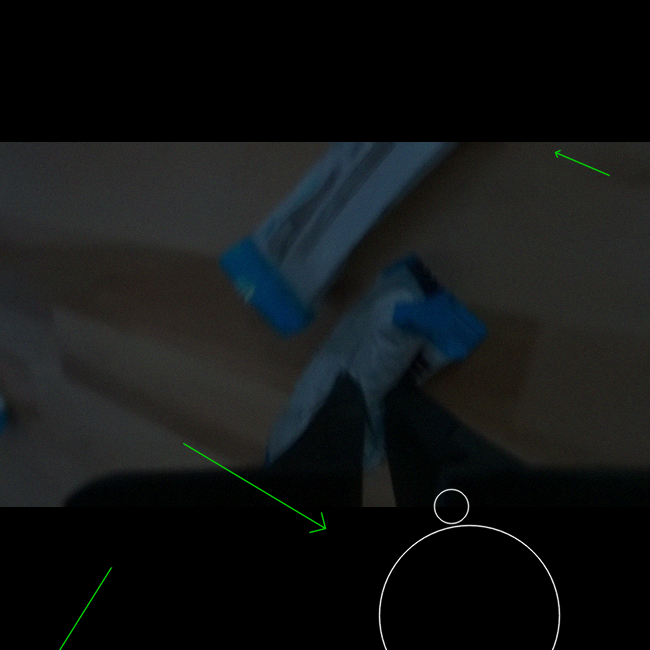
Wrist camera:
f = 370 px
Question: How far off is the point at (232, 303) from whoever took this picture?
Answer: About 11.3 centimetres

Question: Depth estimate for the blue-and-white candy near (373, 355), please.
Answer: About 9.0 centimetres

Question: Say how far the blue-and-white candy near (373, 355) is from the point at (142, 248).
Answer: About 8.5 centimetres

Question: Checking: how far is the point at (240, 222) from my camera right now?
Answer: About 10.4 centimetres

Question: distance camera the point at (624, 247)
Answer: About 6.6 centimetres

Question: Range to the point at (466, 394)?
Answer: About 8.8 centimetres

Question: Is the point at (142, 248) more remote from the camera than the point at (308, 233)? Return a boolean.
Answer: True

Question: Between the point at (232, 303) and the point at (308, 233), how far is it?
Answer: About 3.6 centimetres

